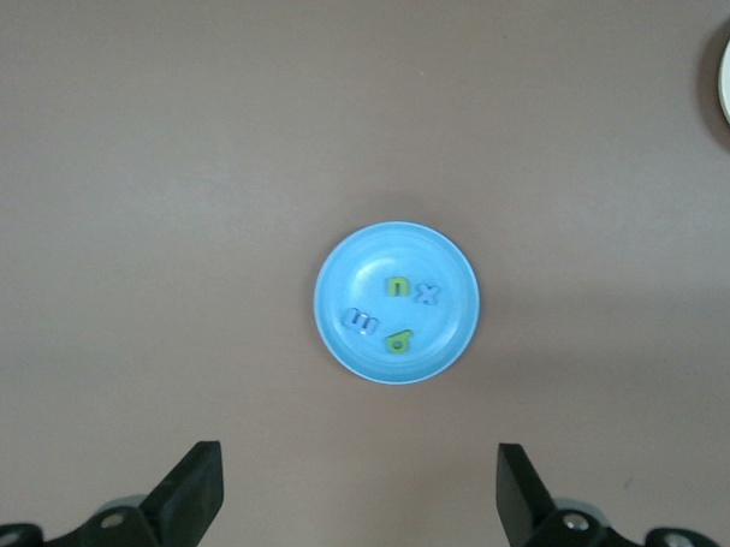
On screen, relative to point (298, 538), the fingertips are higher.
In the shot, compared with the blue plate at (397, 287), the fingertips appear lower.
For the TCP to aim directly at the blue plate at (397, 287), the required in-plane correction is 0.020 metres to the right and 0.032 metres up.
